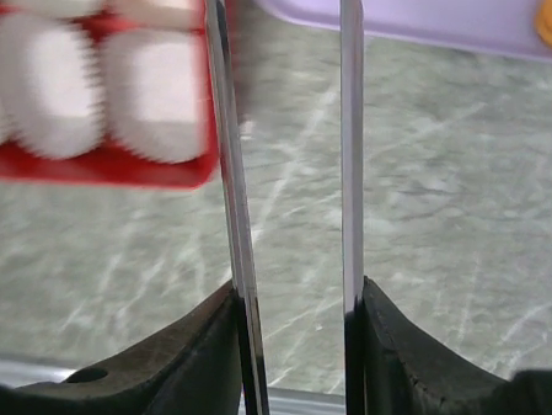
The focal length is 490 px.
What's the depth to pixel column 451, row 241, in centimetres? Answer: About 33.5 cm.
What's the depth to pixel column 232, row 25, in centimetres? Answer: About 29.1 cm.
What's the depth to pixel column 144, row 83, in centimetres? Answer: About 31.2 cm.
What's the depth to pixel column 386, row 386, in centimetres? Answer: About 7.6 cm.
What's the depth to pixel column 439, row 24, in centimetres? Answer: About 27.2 cm.
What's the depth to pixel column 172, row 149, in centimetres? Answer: About 32.2 cm.
